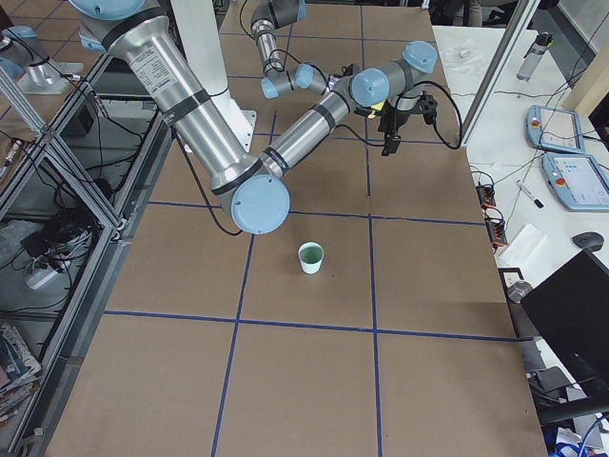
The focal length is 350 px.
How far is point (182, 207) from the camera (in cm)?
126.1
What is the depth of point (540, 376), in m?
1.022
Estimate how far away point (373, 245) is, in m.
1.170
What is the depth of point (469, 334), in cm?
100.1
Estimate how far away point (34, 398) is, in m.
1.571
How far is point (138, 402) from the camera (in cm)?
90.0
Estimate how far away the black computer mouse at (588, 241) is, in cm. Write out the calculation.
Endpoints: (573, 241), (602, 241)
Real size ≈ 10.0 cm
Apparent size = 602 - 573 = 29 px
Distance = focal length * real size / apparent size = 350 * 10.0 / 29 = 120.7 cm
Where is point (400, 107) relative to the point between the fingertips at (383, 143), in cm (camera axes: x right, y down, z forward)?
0.2, -5.0, -18.1
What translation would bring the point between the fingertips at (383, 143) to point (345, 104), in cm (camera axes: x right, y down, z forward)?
-13.5, -5.3, -19.3
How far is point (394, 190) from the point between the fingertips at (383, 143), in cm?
28.2
